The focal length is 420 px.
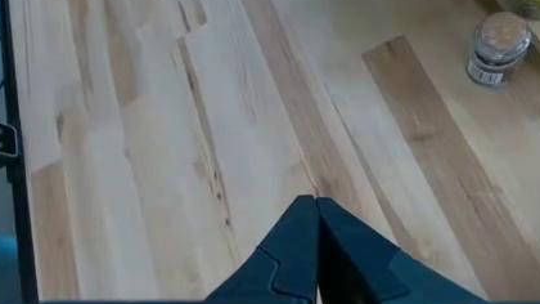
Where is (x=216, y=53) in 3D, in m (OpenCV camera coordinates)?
(-0.058, -0.108, 0.453)

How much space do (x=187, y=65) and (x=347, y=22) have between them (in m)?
0.18

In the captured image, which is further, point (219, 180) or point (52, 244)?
point (52, 244)

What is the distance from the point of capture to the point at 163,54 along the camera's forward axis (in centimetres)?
47.7

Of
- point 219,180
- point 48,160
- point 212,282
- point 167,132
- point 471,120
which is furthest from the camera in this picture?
point 48,160

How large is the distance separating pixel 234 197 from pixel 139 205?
10.6 cm

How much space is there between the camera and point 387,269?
0.07 m

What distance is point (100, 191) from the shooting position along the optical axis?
45.4cm

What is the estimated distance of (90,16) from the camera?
0.54 meters

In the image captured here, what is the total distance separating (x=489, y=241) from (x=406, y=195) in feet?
0.23

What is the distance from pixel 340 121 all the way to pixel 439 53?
0.11 meters

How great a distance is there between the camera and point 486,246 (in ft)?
1.04

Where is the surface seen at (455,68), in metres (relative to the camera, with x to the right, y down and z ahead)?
(0.164, -0.074, 0.363)

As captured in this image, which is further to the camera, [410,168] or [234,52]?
[234,52]

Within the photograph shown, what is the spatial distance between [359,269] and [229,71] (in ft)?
1.29

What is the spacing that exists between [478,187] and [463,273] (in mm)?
69

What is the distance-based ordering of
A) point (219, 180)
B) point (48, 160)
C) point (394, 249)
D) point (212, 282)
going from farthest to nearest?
point (48, 160) > point (219, 180) > point (212, 282) > point (394, 249)

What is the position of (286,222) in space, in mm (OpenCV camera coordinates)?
(3, 15, 88)

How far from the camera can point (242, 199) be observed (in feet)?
1.30

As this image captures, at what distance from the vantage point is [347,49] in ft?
1.32

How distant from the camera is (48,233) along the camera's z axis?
461 mm

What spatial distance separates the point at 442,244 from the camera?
0.33 metres

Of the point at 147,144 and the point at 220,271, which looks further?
the point at 147,144
